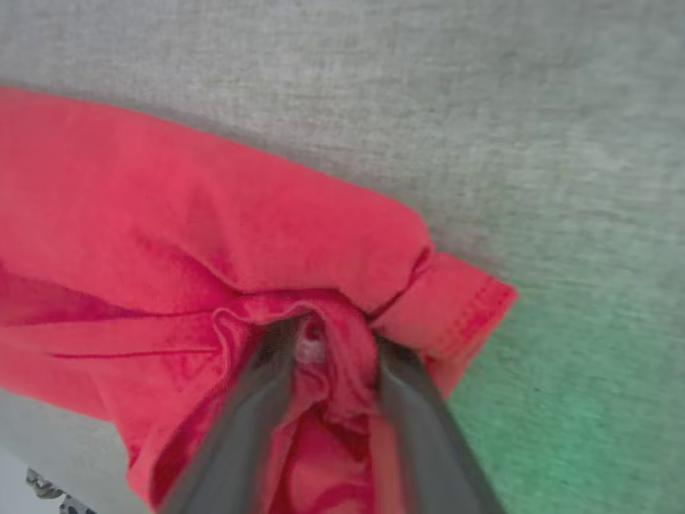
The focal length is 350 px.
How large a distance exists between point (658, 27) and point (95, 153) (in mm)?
135

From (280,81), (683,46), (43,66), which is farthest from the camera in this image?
(43,66)

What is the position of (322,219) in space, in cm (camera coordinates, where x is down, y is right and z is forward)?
(-0.9, -0.4, 8.0)

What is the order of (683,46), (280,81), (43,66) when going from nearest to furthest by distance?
1. (683,46)
2. (280,81)
3. (43,66)

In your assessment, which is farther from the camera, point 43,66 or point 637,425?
point 43,66

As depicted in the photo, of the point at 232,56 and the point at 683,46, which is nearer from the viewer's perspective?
the point at 683,46

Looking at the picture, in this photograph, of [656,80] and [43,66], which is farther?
[43,66]

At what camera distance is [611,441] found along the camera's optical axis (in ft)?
0.270

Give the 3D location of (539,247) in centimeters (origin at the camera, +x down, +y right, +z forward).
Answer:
(-0.2, 4.3, 7.9)

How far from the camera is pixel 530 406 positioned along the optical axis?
8.7 cm

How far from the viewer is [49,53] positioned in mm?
114

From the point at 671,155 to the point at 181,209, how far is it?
0.108 metres

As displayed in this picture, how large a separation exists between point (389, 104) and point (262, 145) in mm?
35

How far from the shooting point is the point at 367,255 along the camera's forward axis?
78mm

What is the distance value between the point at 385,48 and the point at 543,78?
3.5cm

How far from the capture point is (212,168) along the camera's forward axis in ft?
0.278

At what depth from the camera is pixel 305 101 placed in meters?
0.090

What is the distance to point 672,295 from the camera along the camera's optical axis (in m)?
0.074

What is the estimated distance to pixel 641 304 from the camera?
0.248ft

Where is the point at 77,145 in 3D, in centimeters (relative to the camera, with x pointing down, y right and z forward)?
(-3.2, -7.7, 9.7)

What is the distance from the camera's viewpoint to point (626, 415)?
0.080 meters

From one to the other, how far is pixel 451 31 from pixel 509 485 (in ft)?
0.366
